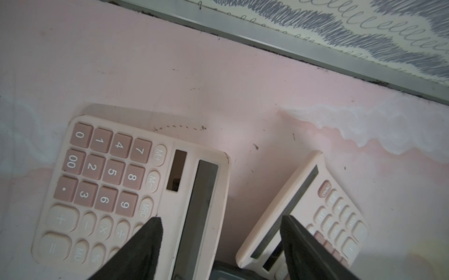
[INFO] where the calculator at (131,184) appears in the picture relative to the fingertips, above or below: above
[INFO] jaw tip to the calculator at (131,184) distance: 86 mm
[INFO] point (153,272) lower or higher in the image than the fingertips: lower
